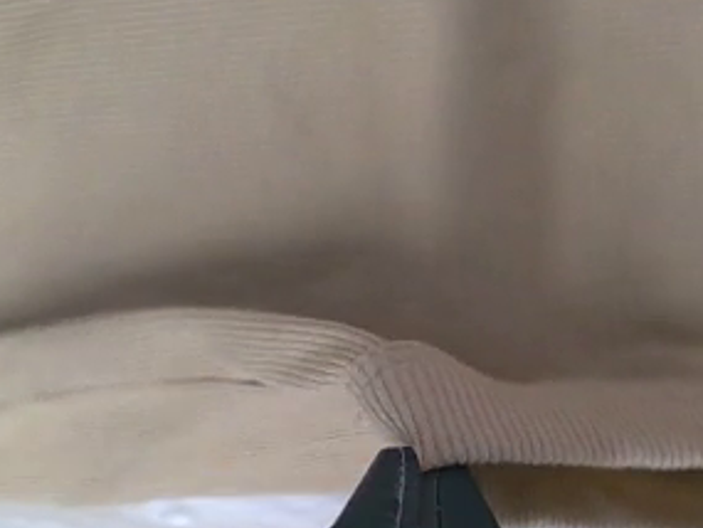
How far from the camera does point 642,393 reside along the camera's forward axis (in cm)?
17.9

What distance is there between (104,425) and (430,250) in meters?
0.084

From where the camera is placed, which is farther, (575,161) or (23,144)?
(23,144)

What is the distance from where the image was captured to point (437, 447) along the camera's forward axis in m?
0.143

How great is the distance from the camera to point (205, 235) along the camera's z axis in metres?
0.208

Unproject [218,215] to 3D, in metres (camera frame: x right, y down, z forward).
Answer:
(-0.027, -0.010, 0.206)

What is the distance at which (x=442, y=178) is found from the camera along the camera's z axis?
0.190m

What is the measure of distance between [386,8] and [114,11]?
0.182 feet

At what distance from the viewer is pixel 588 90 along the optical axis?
17.8 cm

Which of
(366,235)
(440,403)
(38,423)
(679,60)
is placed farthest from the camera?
(38,423)

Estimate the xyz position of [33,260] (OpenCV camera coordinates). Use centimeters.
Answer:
(-7.0, 0.0, 22.1)

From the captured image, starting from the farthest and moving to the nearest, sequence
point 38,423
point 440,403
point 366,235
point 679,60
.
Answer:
point 38,423, point 366,235, point 679,60, point 440,403

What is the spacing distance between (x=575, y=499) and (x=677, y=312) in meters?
0.042

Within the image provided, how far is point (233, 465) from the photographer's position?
0.220 m

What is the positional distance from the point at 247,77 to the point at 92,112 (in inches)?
1.38

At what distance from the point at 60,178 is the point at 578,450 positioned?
0.123 metres

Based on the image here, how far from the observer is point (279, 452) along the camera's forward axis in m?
0.213

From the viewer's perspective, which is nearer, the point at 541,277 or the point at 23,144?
the point at 541,277

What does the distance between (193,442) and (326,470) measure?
0.030m

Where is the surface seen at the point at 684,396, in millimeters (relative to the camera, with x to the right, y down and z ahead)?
(64, 25, 179)

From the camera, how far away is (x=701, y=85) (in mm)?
172

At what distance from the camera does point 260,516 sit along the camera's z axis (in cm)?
23.0
